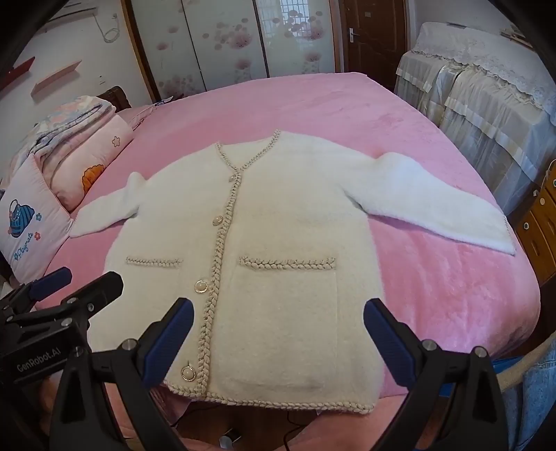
Between the point at (435, 173) and the point at (321, 366), how far is it in cm? A rough figure will do. Digits only. 49
Quick check: how far is the point at (199, 359) from the point at (124, 314) in cm? A rough figure will do. Digits only. 18
What is the distance between the camera and the point at (124, 314) in cm? A rough figure will do. Digits only. 30
The point at (435, 173): more than 82 centimeters from the lens or not? Yes or no? No
Work out whether the point at (396, 98) or the point at (307, 327) is the more distant one. point at (396, 98)
Of the point at (330, 93) and the point at (321, 366), which has the smaller depth? point at (321, 366)
